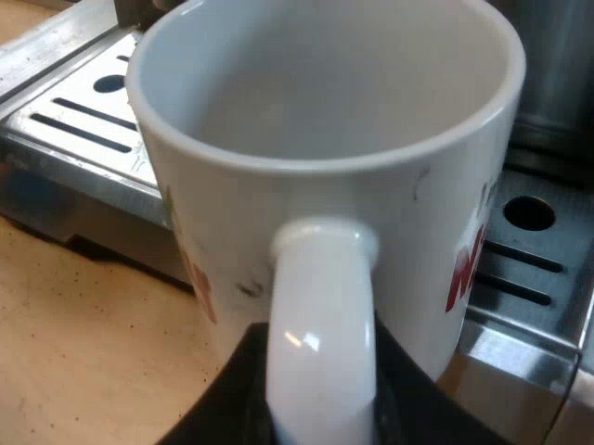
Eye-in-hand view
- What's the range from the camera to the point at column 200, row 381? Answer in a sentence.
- It's about 24.8 centimeters away.
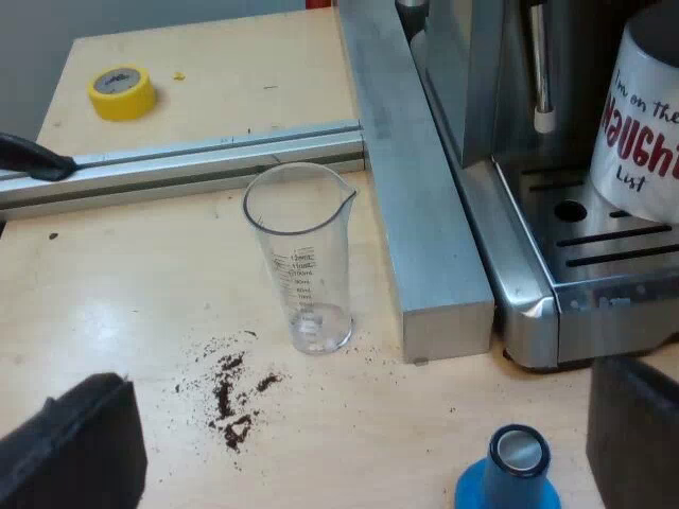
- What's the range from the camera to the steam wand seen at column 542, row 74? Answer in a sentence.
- It's about 36.9 centimeters away.
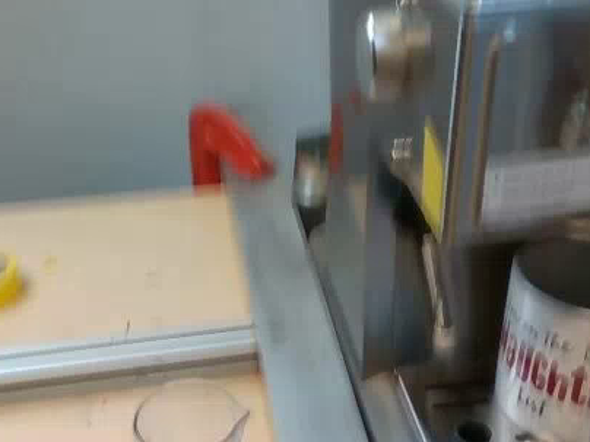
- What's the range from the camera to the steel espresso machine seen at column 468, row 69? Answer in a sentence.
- It's about 31.2 centimeters away.
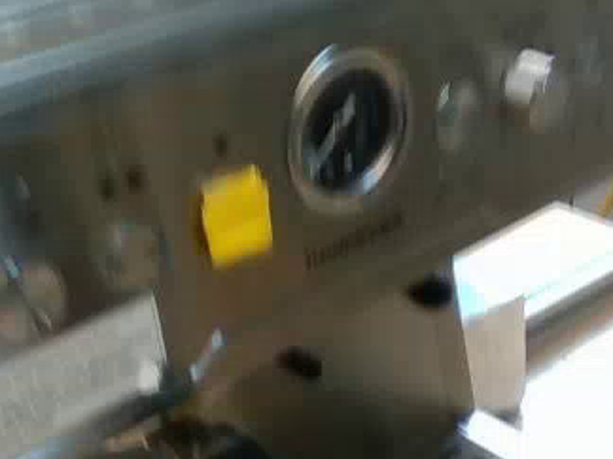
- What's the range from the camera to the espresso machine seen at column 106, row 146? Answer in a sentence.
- It's about 27.4 centimeters away.
